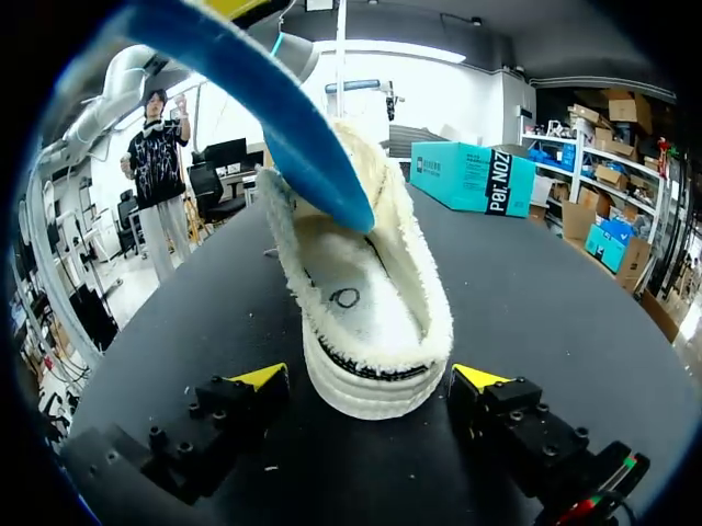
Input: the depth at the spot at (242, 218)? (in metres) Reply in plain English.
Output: The spot at (242, 218) appears at a camera distance of 0.406 m.
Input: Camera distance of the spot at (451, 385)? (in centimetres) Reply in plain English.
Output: The spot at (451, 385) sits 10.4 cm from the camera.
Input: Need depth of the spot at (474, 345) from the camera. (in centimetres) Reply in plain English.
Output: Relative to the camera, the spot at (474, 345) sits at a depth of 14.2 cm.
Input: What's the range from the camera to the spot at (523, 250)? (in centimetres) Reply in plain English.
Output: In this image, the depth of the spot at (523, 250) is roughly 28.8 cm.
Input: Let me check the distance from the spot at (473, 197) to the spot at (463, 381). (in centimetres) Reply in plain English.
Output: Going straight from the spot at (473, 197) to the spot at (463, 381) covers 43.9 cm.
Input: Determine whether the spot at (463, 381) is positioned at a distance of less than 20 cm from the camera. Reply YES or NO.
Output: YES
